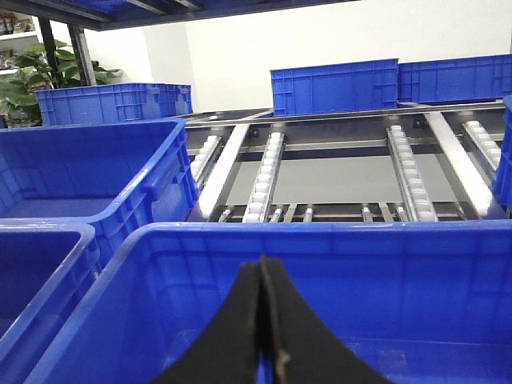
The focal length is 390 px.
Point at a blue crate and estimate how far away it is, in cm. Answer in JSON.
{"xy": [350, 86], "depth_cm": 139.4}
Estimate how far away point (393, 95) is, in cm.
138.4
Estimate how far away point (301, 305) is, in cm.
8.7
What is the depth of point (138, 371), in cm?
41.4
